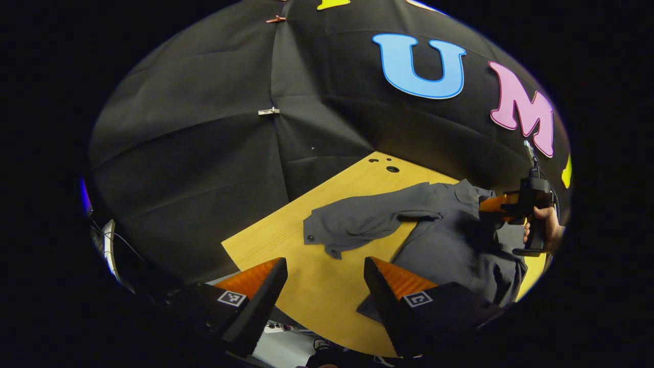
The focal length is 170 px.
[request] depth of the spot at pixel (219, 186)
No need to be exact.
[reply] ~0.61 m
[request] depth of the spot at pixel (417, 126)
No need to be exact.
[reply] ~0.52 m
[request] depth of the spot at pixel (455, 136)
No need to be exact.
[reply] ~0.42 m
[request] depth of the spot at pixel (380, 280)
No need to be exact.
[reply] ~0.10 m
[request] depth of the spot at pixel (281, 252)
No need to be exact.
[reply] ~0.30 m
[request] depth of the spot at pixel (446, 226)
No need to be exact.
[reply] ~0.33 m
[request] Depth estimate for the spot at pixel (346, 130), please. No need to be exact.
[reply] ~0.74 m
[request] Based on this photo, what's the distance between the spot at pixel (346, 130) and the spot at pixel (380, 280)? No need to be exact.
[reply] ~0.75 m
